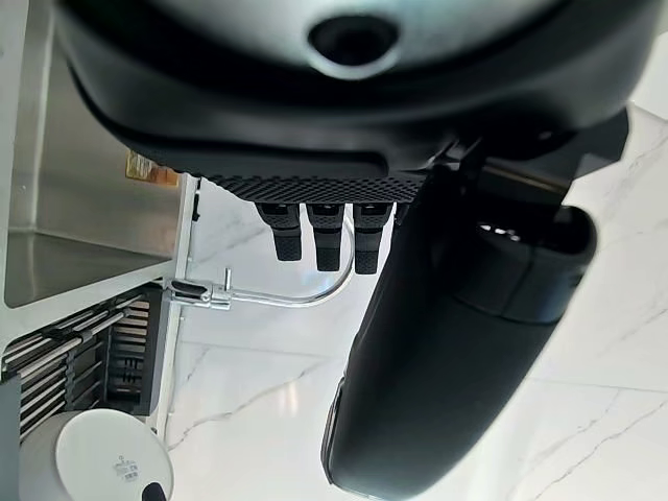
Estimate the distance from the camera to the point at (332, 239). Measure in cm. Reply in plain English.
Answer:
Close to 18.8 centimeters.
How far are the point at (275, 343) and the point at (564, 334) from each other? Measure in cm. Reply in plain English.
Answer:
roughly 67.7 centimeters
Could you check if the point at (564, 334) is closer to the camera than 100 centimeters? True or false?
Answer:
True.
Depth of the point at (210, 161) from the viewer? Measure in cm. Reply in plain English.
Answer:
Depth: 6.7 centimeters.
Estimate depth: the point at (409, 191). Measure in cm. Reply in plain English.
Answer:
The depth is 9.4 centimeters.
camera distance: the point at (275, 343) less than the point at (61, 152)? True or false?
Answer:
False.
